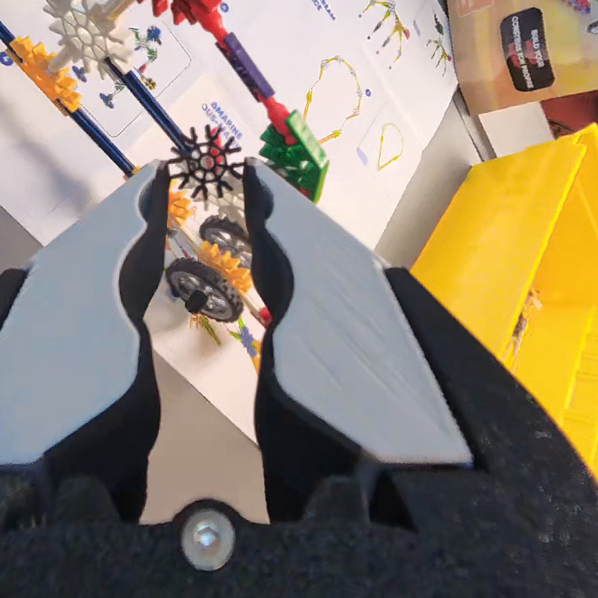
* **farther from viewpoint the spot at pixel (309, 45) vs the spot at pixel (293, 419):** the spot at pixel (309, 45)
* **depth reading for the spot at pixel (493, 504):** 7 centimetres
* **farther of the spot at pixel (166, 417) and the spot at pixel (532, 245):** the spot at pixel (532, 245)
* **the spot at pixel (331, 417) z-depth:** 7 centimetres
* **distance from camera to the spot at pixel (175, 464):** 28 centimetres
